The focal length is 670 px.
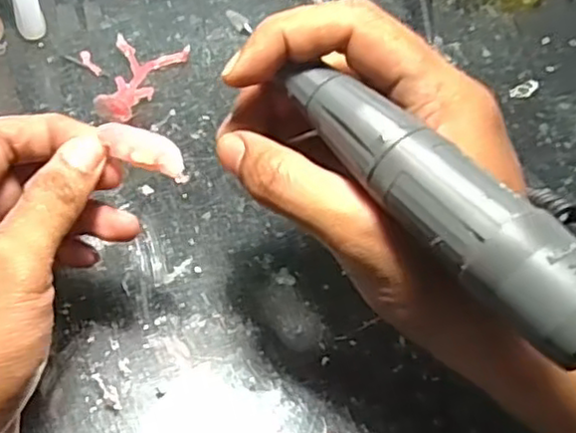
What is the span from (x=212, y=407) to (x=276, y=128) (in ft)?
0.387

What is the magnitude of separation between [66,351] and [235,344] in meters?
0.075

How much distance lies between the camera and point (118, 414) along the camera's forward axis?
0.268 m

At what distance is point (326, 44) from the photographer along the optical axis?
0.229 metres

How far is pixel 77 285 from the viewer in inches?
11.97

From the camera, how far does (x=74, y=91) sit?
15.36 inches

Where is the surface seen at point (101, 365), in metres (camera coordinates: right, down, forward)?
(-0.081, 0.065, 0.279)

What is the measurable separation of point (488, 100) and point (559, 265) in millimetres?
70

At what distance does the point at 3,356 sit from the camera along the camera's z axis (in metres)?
0.189

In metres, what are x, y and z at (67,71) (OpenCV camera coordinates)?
(-0.137, -0.090, 0.400)

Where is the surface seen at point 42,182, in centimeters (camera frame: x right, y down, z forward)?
(-8.8, -1.2, 22.8)

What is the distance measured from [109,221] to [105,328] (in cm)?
6.0

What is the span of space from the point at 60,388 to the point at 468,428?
0.548ft

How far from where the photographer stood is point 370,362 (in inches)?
11.75

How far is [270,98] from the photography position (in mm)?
259

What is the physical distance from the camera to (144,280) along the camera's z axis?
311mm

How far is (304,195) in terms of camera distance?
0.227 m
